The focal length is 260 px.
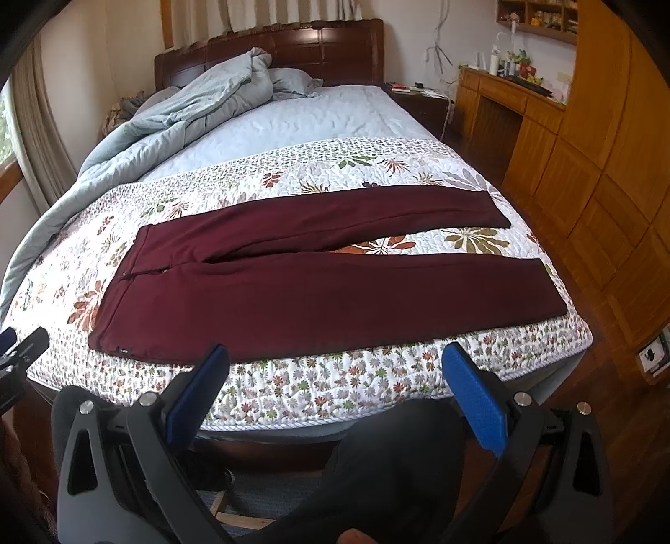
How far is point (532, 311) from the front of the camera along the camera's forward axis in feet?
1.037

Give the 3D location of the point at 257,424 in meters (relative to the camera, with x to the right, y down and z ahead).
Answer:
(-0.100, 0.189, 0.294)

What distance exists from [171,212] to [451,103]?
79.14 inches

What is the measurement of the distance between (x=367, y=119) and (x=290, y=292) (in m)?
0.908

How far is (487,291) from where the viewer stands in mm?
346

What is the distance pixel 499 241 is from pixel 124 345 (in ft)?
2.239

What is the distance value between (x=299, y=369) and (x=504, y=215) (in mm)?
503

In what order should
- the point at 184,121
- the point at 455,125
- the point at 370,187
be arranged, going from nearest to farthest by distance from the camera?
the point at 370,187 < the point at 184,121 < the point at 455,125

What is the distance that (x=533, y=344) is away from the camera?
30.2cm

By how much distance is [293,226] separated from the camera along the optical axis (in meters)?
0.464

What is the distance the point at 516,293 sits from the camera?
33.7 centimetres

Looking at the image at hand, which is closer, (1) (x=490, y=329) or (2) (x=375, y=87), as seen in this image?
(1) (x=490, y=329)

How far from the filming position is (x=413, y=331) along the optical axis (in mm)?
322

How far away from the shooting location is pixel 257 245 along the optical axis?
0.434 meters

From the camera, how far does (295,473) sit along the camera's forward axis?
1.948 ft

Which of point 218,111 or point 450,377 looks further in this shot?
point 218,111

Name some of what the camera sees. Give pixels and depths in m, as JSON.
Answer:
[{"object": "quilt", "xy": [293, 389], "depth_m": 0.306}]

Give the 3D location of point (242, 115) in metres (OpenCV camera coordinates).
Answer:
(-0.466, -0.836, 1.092)
